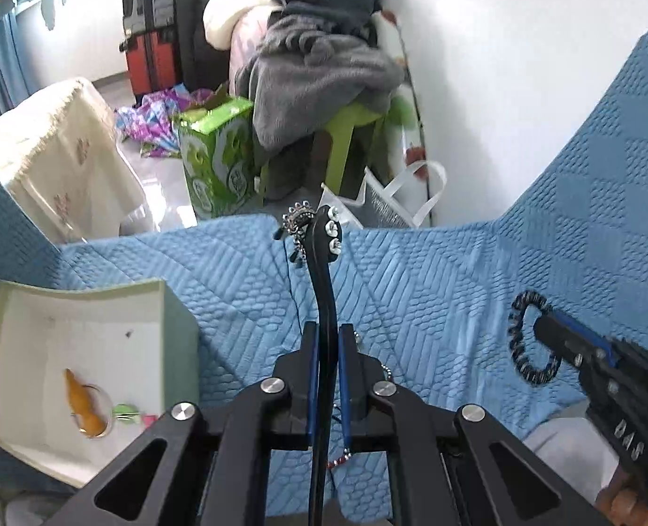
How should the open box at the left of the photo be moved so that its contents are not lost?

It should be kept level and lifted gently, as it has no lid in place and holds loose small items.

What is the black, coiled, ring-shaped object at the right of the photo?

It appears to be a spiral hair tie.

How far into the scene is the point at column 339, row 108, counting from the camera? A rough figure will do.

50 cm.

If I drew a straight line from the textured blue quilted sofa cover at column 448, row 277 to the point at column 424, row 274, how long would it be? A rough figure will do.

4 cm.

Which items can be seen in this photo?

The photo shows a blue quilted cover, an open box with small items inside, a black coiled ring, a green patterned box, a grey cloth, bags and a black gripper.

